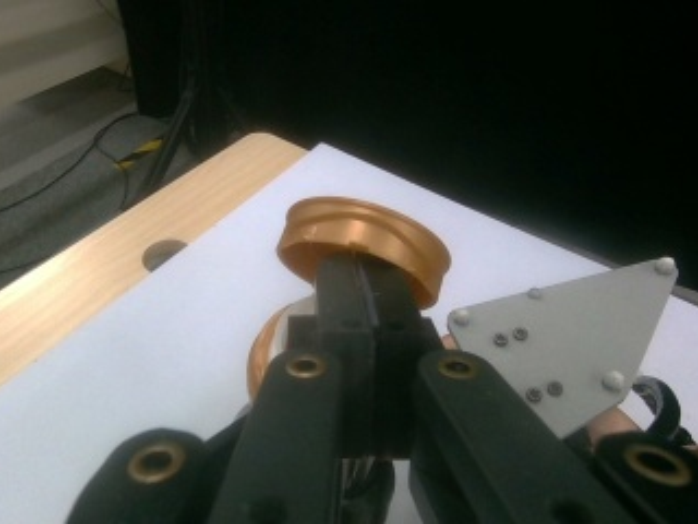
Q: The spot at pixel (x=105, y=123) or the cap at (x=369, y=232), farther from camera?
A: spot at pixel (x=105, y=123)
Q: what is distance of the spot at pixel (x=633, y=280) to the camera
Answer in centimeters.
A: 17.4
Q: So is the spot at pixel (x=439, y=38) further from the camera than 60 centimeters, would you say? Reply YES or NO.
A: YES.
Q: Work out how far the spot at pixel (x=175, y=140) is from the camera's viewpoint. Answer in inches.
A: 54.7
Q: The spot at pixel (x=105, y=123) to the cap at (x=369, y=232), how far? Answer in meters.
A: 1.917
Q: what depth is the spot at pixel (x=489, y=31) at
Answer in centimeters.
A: 72.8
